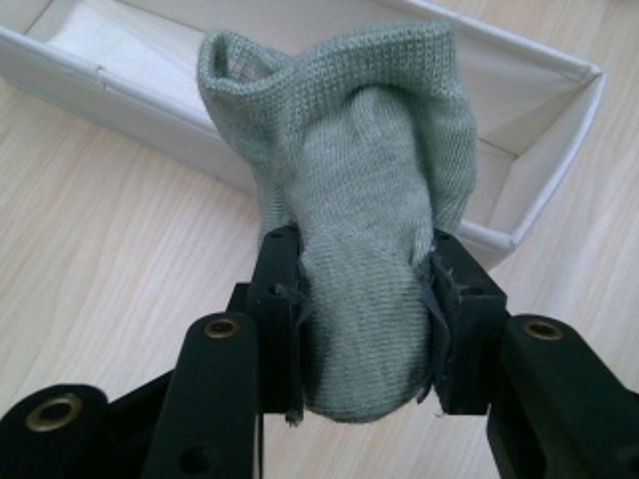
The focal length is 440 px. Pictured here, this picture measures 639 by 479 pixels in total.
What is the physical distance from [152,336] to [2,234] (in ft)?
0.473

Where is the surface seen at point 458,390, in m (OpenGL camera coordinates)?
(0.026, -0.028, -0.080)

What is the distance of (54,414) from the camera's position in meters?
0.058

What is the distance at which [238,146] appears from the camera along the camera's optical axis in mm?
113

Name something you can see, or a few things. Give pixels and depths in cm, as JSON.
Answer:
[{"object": "grey-green knitted sock", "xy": [356, 200], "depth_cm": 9.5}]

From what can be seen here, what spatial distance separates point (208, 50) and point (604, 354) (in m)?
0.279

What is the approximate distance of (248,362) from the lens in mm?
63

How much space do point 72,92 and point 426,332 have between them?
0.282 metres

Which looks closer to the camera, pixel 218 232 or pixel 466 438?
pixel 466 438

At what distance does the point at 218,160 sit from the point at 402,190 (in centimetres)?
18.4

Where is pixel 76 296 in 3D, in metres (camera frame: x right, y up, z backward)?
(-0.169, -0.040, -0.300)

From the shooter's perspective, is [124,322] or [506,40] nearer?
[506,40]

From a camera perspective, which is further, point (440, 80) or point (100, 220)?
point (100, 220)

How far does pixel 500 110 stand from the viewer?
25.3cm

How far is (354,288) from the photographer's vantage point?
0.088 meters

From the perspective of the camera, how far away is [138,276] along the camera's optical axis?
0.983 feet

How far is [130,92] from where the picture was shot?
223 millimetres

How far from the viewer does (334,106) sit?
9.7 centimetres
